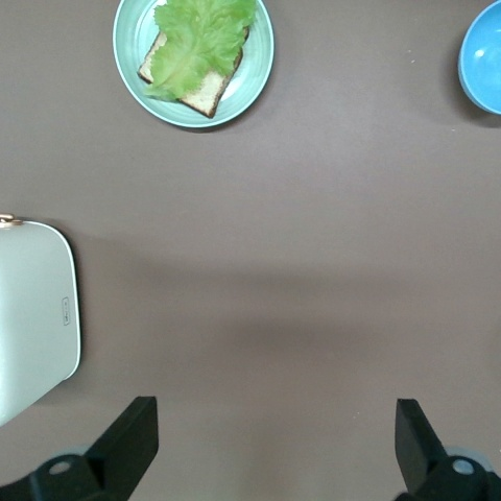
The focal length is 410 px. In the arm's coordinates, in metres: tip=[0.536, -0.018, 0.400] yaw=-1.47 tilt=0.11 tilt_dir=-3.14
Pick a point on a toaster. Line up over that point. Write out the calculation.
Toaster: at (23, 320)
Going straight down, the gripper lands at: (299, 242)
Error right in the picture: about -0.315 m
Error up in the picture: about -0.067 m
Picture right, in the arm's axes = (cos(yaw), sin(yaw)) = (cos(-1.47), sin(-1.47)) = (0.101, -0.995)
Picture up, in the arm's axes = (-sin(yaw), cos(yaw)) = (0.995, 0.101)
Move = error right * picture right + error up * picture up = -0.315 * (0.101, -0.995) + (-0.067) * (0.995, 0.101) = (-0.098, 0.307) m
Target = tip + move = (0.536, -0.018) + (-0.098, 0.307) = (0.438, 0.289) m
Length of the move = sqrt((-0.098)^2 + 0.307^2) = 0.322 m
Lined up before moving (within 0.02 m)? 0.322 >= 0.02, so no
